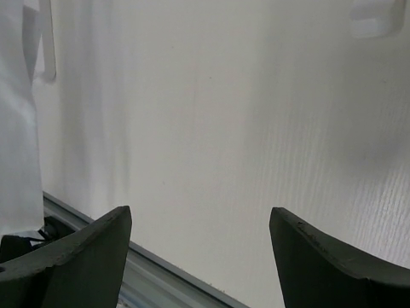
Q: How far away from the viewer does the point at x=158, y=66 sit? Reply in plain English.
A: The point at x=158, y=66 sits 39.8 cm from the camera.
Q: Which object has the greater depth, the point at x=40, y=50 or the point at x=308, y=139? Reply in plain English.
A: Comparing the point at x=308, y=139 and the point at x=40, y=50, the more distant object is the point at x=40, y=50.
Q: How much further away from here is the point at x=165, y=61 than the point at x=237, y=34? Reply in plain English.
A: From the camera, the point at x=165, y=61 is more distant than the point at x=237, y=34 by 6.7 cm.
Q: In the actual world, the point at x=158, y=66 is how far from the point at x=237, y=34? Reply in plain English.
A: The estimated distance from the point at x=237, y=34 to the point at x=158, y=66 is 11.5 cm.
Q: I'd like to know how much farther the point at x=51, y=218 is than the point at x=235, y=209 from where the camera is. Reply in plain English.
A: From the viewpoint, the point at x=51, y=218 is farther than the point at x=235, y=209 by approximately 24.1 cm.
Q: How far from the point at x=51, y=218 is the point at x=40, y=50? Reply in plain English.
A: The point at x=51, y=218 lies at a distance from the point at x=40, y=50 of about 28.9 cm.
